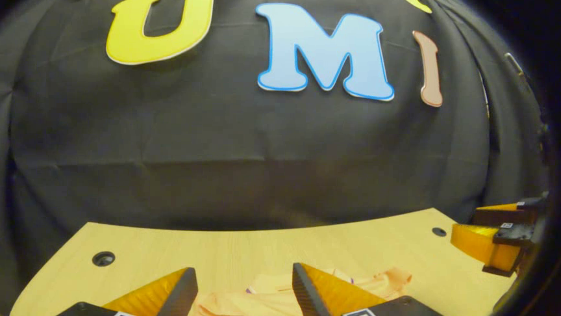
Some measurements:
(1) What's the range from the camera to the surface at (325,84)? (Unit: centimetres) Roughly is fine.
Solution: 53 cm
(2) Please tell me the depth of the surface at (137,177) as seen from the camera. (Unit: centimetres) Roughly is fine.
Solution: 45 cm
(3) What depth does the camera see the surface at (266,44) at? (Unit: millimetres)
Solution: 486 mm
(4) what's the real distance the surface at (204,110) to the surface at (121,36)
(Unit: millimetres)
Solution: 409 mm
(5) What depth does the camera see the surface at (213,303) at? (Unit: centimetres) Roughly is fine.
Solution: 23 cm
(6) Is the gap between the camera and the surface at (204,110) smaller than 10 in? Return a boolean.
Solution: False
